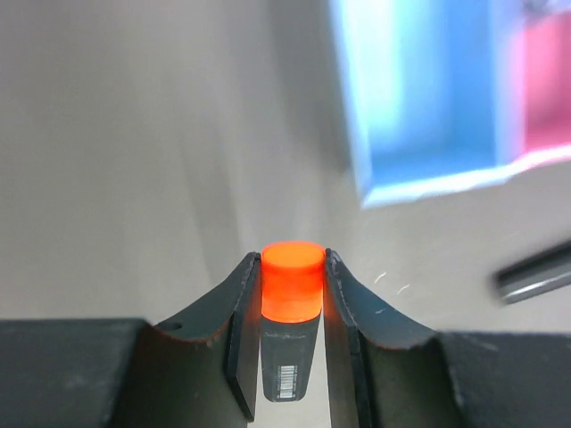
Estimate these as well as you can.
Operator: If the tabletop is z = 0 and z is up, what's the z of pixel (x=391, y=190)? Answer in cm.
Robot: 7.4cm
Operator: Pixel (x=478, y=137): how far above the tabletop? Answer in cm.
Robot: 3.2cm
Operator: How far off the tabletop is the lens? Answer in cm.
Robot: 23.9cm
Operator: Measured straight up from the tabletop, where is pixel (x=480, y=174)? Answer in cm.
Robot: 7.4cm
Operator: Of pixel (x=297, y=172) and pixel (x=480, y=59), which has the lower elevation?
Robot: pixel (x=297, y=172)
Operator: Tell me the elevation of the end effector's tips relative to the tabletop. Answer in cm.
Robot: 10.0cm
